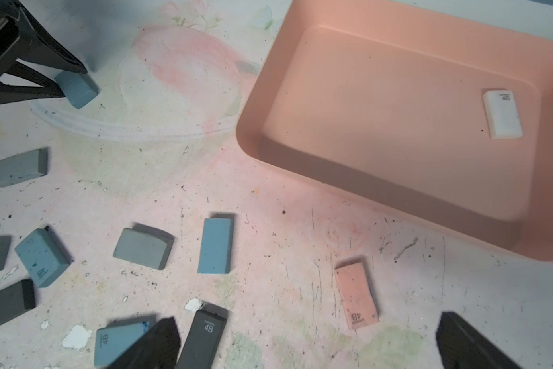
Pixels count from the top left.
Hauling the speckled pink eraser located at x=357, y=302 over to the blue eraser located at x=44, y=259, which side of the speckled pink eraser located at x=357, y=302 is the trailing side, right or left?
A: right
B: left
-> A
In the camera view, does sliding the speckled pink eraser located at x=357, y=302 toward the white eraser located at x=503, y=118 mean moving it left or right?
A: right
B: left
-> A
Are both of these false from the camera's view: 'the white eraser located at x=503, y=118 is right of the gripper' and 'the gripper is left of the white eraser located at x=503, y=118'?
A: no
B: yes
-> A
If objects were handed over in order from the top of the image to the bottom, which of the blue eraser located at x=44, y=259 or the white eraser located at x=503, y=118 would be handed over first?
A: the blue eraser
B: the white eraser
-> B
